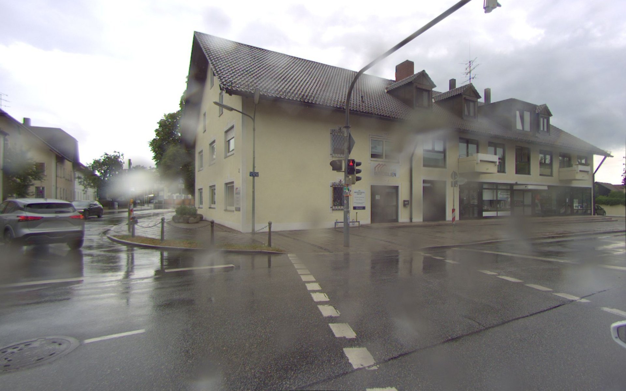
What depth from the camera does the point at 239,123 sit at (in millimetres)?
14725

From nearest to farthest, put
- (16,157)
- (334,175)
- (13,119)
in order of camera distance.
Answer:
(334,175) < (16,157) < (13,119)

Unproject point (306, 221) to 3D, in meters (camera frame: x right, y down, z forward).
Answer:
(-0.44, 1.14, 16.39)

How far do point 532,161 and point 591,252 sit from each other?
2012cm

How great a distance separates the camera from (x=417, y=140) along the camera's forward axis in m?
20.3

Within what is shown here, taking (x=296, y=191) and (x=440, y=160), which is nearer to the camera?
(x=296, y=191)

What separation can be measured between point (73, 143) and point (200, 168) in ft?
165

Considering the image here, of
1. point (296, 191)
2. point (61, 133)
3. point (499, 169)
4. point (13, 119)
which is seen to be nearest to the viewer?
point (296, 191)

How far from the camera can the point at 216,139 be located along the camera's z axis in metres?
18.9

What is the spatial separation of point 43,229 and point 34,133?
48.6 m

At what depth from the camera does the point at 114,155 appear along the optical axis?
57871 millimetres

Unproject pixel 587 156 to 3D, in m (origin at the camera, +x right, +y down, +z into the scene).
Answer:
(26.83, -3.95, 31.70)

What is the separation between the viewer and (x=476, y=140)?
2328 cm

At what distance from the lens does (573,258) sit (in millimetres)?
8778

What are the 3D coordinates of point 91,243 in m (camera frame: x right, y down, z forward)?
(-6.94, 1.36, 9.94)

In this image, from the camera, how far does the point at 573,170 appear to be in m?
27.7

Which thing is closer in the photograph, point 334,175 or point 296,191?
point 296,191

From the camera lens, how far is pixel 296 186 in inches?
634

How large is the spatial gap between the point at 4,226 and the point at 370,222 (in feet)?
48.1

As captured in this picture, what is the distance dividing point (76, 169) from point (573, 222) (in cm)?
7866

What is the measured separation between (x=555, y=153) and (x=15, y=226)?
3605 centimetres

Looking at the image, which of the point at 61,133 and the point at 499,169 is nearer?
the point at 499,169

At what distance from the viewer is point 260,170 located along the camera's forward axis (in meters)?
15.2
